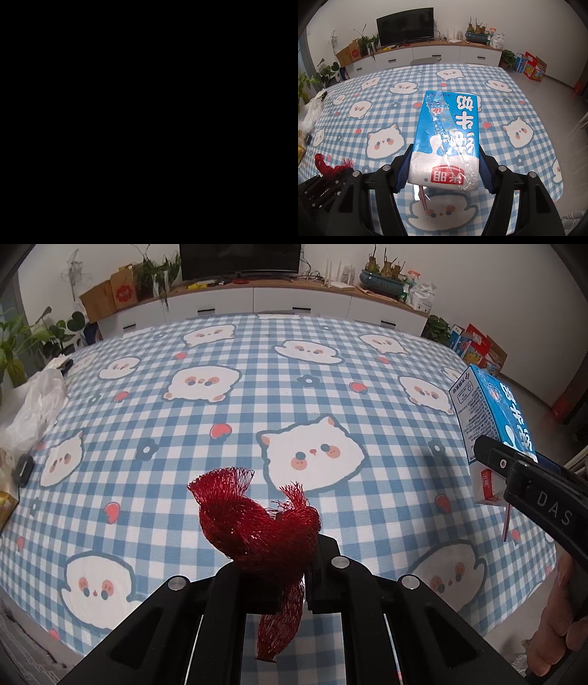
closest to lens, the spot at pixel (402, 27) or the blue milk carton at (448, 132) = The blue milk carton at (448, 132).
depth of the spot at pixel (354, 151) = 7.9 in.
farther from lens, the spot at pixel (360, 154) or the spot at pixel (498, 57) = The spot at pixel (498, 57).
measured depth of the spot at pixel (352, 121) = 10.2 in.
